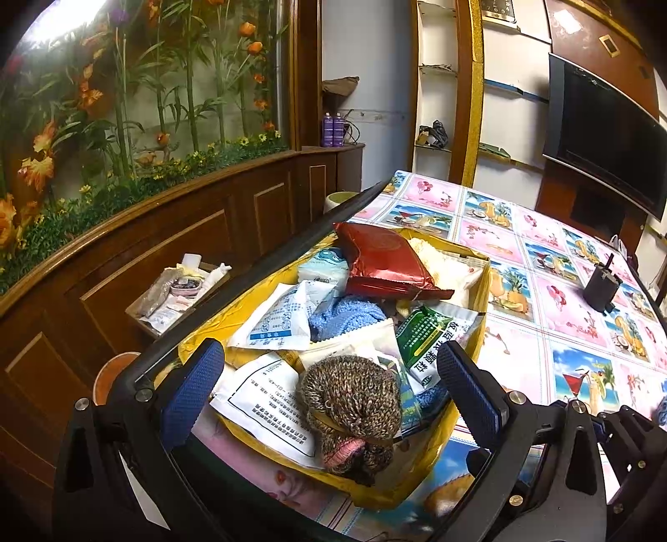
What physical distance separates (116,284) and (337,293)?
0.809 meters

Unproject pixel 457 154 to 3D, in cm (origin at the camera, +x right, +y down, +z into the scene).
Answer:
(77.1, -72.3, 131.0)

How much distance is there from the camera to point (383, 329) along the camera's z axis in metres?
0.173

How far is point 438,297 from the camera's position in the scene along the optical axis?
0.631 feet

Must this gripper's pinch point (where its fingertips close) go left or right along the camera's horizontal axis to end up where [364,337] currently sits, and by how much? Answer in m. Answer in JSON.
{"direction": "right", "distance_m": 0.023}

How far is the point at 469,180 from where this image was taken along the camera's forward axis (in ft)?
4.493

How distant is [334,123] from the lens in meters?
1.358

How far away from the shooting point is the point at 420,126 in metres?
1.346

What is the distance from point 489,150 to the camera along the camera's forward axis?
1243 mm

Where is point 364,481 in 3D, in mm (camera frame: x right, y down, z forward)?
(20, 122, 113)

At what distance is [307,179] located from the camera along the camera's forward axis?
1.408 m

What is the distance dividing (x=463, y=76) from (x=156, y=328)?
1.827 metres

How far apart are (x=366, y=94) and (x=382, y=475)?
1.930m

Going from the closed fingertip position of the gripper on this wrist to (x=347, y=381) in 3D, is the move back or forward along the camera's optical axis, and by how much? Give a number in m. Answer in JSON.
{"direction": "back", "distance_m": 0.019}

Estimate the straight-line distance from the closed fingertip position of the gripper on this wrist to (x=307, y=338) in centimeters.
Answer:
3.5

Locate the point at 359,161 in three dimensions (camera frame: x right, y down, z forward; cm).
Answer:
(20.5, -78.5, 169.0)

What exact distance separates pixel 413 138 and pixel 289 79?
0.779 m

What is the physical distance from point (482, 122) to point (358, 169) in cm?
93.9

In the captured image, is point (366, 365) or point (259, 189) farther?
point (259, 189)

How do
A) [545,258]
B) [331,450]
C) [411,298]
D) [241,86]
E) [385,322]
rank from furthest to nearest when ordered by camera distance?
[241,86] → [545,258] → [411,298] → [385,322] → [331,450]

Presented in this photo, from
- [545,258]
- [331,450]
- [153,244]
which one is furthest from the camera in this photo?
[153,244]

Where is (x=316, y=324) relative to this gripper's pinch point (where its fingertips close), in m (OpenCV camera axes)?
(-0.010, 0.004, 0.058)

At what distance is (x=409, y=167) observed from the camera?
1.415 meters

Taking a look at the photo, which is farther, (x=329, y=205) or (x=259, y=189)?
(x=329, y=205)

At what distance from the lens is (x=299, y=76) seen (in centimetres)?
119.9

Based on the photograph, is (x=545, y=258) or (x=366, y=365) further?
(x=545, y=258)

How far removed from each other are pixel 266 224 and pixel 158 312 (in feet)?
2.603
